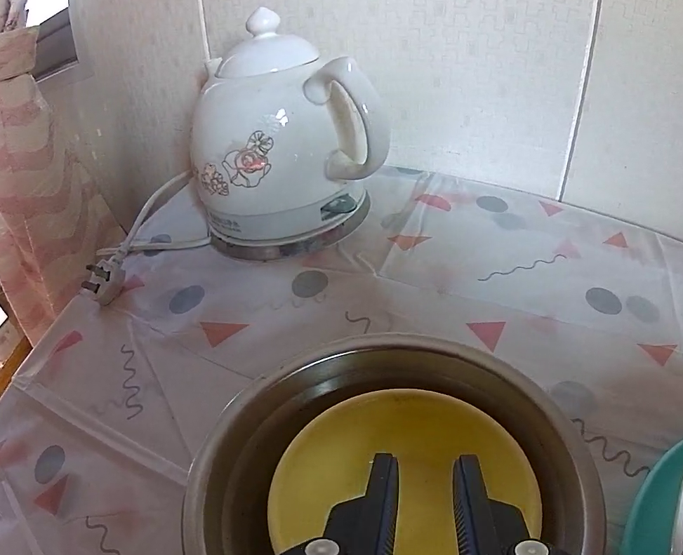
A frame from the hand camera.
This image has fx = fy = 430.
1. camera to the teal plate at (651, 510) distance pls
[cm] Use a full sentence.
In this image, the depth of the teal plate at (651, 510) is roughly 15.7 centimetres.
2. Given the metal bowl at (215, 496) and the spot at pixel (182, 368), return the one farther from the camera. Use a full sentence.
Comparing the metal bowl at (215, 496) with the spot at pixel (182, 368), the object at greater depth is the spot at pixel (182, 368).
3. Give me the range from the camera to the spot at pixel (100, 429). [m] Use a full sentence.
The distance between the lens and the spot at pixel (100, 429) is 0.250 metres.
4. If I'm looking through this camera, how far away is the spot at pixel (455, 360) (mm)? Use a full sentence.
The estimated depth of the spot at pixel (455, 360) from the camera is 201 millimetres.
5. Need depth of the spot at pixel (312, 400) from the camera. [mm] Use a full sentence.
The camera is separated from the spot at pixel (312, 400) by 206 millimetres.
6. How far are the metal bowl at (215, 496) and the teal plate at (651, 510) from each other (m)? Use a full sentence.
Going straight from the metal bowl at (215, 496) to the teal plate at (651, 510) covers 0.219 metres.
